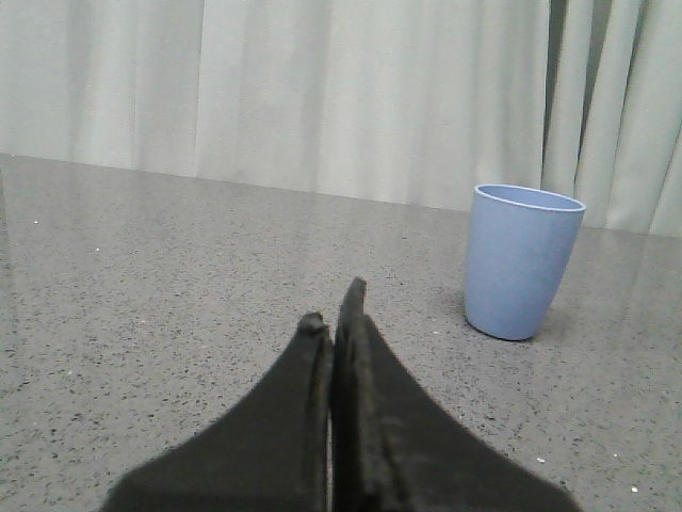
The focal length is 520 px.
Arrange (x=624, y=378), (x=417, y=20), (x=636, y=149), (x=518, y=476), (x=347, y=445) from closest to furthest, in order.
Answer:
1. (x=518, y=476)
2. (x=347, y=445)
3. (x=624, y=378)
4. (x=417, y=20)
5. (x=636, y=149)

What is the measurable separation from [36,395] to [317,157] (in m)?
0.566

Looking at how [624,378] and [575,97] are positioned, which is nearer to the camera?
[624,378]

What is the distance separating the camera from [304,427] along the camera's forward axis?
0.236 feet

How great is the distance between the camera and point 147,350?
0.319 meters

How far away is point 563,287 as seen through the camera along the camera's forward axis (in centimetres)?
52.4

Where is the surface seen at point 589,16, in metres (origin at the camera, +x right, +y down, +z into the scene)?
(0.336, -0.292, 0.715)

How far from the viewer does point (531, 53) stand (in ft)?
2.380

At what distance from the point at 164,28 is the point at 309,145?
0.828ft

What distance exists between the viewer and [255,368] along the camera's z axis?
0.312 meters

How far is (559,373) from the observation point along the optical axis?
0.354 meters

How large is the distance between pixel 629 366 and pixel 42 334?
0.394 m

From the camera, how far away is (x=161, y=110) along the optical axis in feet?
2.494

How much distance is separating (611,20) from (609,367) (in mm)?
550

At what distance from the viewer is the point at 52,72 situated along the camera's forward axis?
2.457 feet

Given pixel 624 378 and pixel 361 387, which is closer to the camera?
pixel 361 387

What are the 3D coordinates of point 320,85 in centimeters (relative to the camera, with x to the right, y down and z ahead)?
(-3.1, -21.0, 75.0)

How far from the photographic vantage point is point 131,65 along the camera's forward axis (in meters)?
0.742

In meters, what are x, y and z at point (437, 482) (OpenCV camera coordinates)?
(0.011, 0.029, 0.061)

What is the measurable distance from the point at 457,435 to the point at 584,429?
0.267 m

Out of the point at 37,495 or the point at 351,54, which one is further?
the point at 351,54

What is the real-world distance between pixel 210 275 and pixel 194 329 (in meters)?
0.097

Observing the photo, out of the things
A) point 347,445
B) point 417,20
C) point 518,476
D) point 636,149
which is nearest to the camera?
point 518,476
